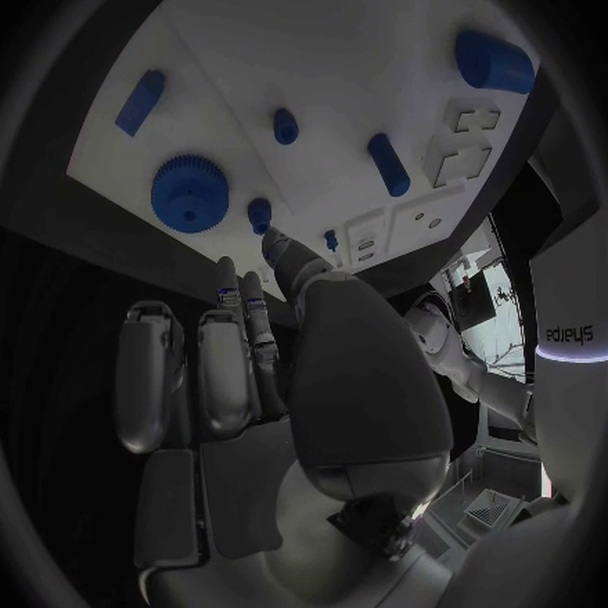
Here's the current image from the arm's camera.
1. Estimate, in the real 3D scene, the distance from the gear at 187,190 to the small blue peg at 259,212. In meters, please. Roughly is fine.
approximately 0.07 meters
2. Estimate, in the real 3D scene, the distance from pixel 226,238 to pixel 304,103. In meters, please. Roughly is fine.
approximately 0.14 meters
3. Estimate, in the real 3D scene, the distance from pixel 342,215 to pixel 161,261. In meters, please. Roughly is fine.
approximately 0.23 meters
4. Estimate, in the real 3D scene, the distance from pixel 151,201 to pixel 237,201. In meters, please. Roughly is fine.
approximately 0.07 meters
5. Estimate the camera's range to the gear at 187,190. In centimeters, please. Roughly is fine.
approximately 11 centimeters
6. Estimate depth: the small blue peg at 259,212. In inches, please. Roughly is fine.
approximately 6 inches
